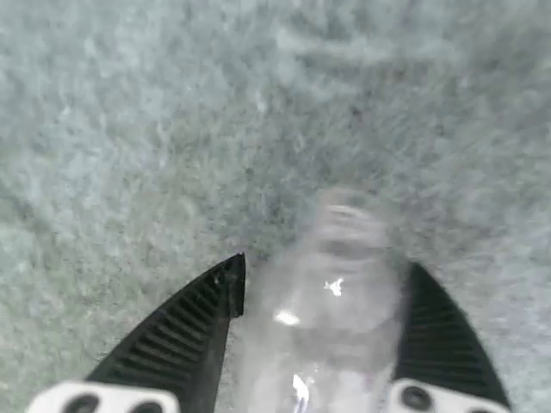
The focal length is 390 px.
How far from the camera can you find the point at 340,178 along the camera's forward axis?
0.384 ft

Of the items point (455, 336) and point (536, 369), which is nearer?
point (455, 336)

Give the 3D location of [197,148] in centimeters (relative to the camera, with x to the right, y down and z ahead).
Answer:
(-2.5, -1.7, 11.5)

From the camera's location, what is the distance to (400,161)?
0.374 feet

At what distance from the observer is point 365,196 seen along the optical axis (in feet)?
0.391

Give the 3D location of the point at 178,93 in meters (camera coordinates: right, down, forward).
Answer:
(-0.029, -0.032, 0.109)

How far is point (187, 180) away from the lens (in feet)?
0.391

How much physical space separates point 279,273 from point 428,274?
48 millimetres

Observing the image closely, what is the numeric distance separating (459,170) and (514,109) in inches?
0.84

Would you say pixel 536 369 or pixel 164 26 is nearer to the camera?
pixel 164 26

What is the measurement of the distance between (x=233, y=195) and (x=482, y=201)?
0.076m

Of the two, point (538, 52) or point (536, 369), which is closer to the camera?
point (538, 52)

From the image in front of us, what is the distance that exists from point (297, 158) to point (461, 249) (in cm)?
6.1

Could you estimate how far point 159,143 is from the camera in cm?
11.5

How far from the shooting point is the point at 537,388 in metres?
0.148

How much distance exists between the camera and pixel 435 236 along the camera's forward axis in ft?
0.405

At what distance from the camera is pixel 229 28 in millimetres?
102
